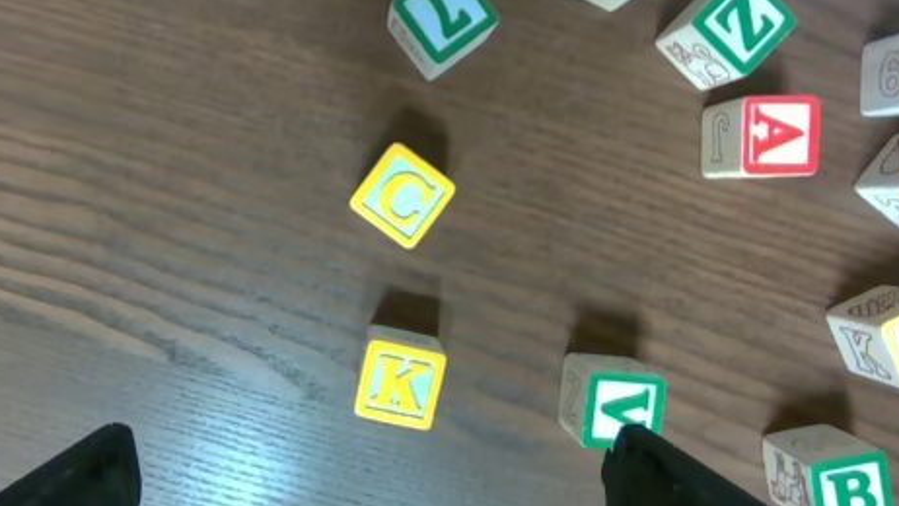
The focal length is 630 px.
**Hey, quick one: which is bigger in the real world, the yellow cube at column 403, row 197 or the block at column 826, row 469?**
The block

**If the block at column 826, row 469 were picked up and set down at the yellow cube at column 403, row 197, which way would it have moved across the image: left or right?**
Left

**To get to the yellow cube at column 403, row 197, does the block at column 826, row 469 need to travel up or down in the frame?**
Up

